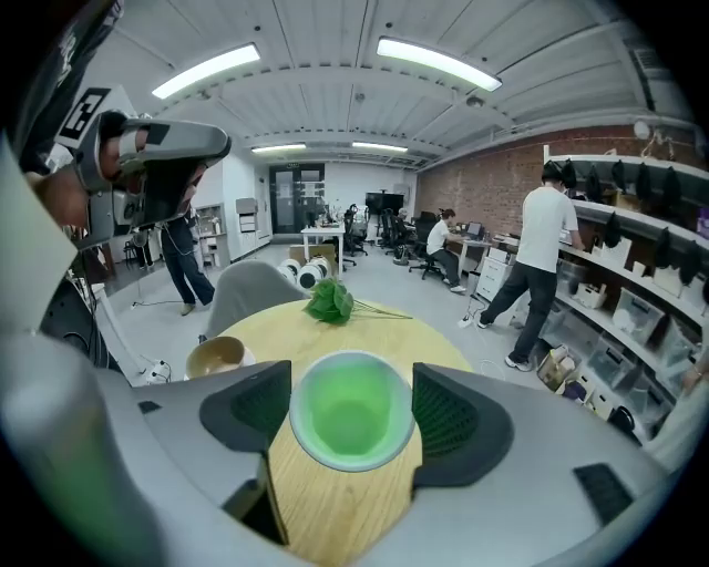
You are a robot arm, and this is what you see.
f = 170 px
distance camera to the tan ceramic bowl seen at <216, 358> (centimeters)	27.9
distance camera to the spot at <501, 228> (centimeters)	211.0
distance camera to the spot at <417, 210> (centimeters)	493.0
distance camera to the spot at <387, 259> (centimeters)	376.2
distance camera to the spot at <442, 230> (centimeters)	235.4
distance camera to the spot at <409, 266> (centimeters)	336.1
